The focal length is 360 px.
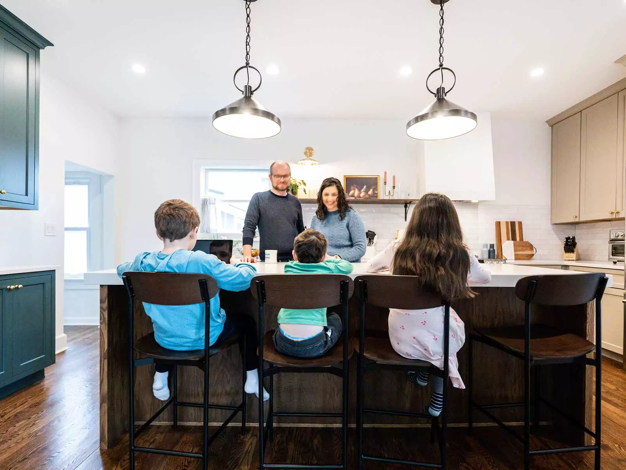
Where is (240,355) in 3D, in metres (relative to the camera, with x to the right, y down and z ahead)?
(-0.38, 0.63, 1.90)

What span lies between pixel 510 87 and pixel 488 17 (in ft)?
4.37

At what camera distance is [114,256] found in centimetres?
444

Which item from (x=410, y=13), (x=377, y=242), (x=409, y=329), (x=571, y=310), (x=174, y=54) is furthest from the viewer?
(x=377, y=242)

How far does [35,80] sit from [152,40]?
0.93 meters

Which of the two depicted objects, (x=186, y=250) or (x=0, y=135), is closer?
(x=186, y=250)

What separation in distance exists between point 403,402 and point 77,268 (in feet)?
14.7

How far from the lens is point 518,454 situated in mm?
1690

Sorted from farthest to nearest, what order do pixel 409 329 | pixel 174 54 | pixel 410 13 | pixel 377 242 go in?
pixel 377 242
pixel 174 54
pixel 410 13
pixel 409 329

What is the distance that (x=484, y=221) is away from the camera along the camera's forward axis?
4523mm

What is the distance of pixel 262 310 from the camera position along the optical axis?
4.49ft

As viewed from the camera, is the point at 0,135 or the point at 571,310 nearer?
the point at 571,310

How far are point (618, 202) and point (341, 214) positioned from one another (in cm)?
287

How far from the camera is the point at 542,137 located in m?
4.52

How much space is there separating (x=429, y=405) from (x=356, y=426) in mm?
456

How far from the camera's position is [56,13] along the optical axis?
2.47 m

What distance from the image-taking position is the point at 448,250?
1.42m

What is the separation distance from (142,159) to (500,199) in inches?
178

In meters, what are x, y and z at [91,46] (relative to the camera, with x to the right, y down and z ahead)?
(-1.76, -1.50, 2.90)

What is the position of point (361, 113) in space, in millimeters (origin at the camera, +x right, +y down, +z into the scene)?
(576, -1447, 4316)

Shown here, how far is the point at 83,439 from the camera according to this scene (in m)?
1.85

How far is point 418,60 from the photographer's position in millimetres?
3040
